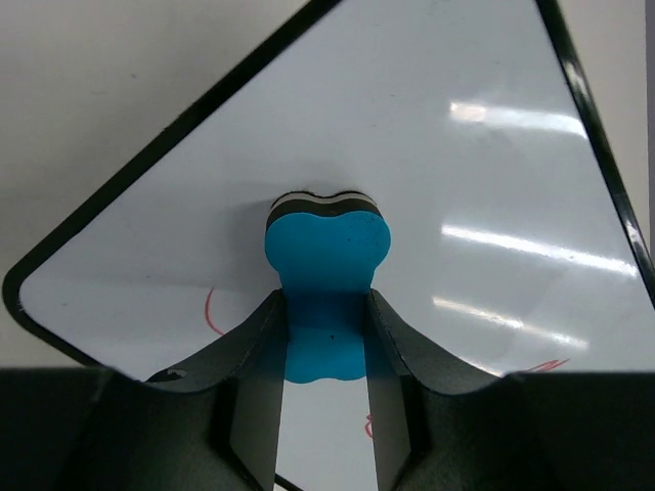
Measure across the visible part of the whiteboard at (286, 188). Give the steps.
Actual size ≈ 18.7 cm
Edge pixels: (98, 191), (621, 184)
Size in pixels = √((621 − 98)² + (191 − 184)²) = 523 px
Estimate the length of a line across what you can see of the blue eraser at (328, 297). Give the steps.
Actual size ≈ 6.6 cm
Edge pixels: (328, 196), (328, 377)
Size in pixels = 377 − 196 = 181 px
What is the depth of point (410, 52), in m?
0.119
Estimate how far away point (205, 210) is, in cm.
13.8
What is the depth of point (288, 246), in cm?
12.4
